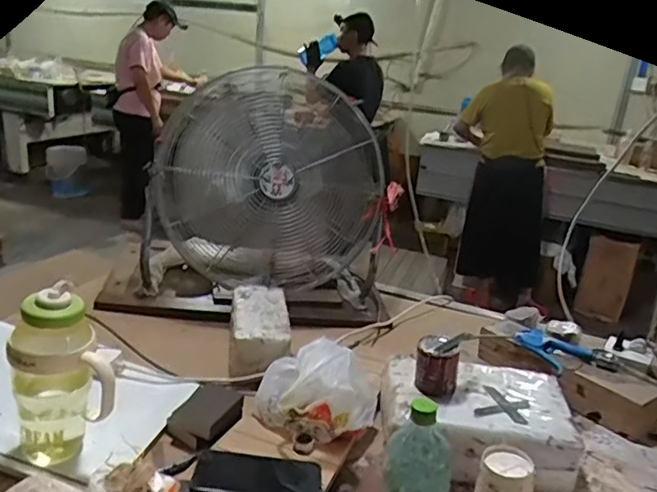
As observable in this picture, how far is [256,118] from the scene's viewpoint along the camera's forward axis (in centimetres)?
135.3

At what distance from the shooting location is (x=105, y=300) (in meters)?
1.24

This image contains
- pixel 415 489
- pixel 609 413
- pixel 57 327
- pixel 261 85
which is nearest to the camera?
pixel 415 489

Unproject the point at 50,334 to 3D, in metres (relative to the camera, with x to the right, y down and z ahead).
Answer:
(-0.356, 0.113, 0.738)

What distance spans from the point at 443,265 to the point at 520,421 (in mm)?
1936

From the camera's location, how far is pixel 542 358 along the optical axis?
1.05 meters

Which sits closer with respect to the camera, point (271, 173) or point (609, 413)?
point (609, 413)

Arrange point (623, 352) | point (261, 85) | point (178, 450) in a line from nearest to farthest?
point (178, 450) → point (623, 352) → point (261, 85)

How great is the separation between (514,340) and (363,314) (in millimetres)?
344

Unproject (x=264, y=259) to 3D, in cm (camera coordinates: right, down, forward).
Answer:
(-13.8, 2.9, 124.4)

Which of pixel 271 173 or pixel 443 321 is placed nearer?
pixel 271 173

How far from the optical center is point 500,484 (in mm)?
686

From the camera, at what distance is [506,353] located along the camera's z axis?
3.699 feet

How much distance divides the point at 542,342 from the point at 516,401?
0.25 meters

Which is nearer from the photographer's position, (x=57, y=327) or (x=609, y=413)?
(x=57, y=327)

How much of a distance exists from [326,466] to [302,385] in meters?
0.12

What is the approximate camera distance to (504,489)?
686mm

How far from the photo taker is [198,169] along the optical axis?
1.22 meters

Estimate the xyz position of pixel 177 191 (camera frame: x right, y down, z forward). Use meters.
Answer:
(-0.340, -0.124, 1.296)

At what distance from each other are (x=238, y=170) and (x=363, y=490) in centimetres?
67.8

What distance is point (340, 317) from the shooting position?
4.196 ft

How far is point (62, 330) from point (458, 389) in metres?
0.57

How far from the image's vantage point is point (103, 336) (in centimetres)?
102.7
